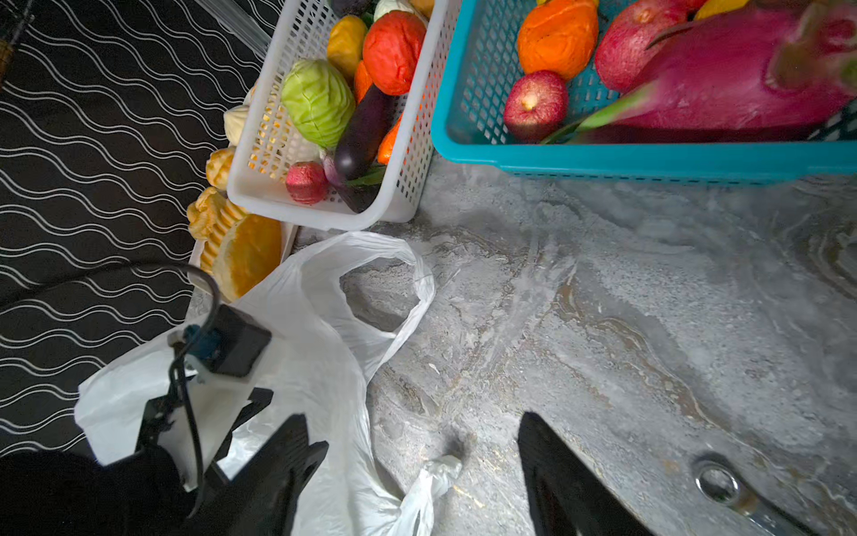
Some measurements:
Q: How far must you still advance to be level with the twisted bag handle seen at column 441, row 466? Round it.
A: 0.11 meters.
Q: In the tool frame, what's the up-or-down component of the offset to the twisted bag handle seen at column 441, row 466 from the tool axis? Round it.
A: Down by 0.20 meters.
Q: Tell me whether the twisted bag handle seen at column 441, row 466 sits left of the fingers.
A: No.
